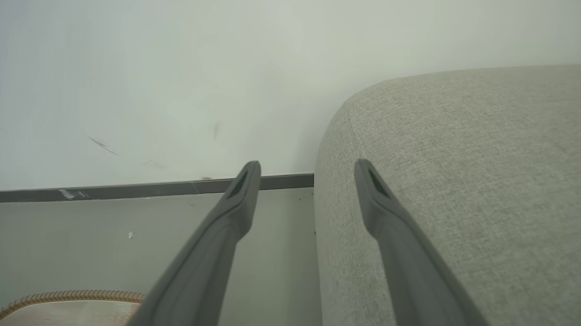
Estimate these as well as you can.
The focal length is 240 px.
depth from camera for the spot at pixel [470, 212]
In centimetres, please. Answer in a sentence.
The depth is 12.2 cm.
The spot at pixel [521, 261] is how far from the camera in centimetres? Answer in a sentence.
The camera is 9.9 cm from the spot at pixel [521, 261].
which is nearer, the spot at pixel [397, 244] or the spot at pixel [309, 250]
Answer in a sentence.
The spot at pixel [397, 244] is in front.
What is the distance between the camera and the dark baseboard at [131, 191] in centimetres? Tell me briefly.
About 61.8 cm.
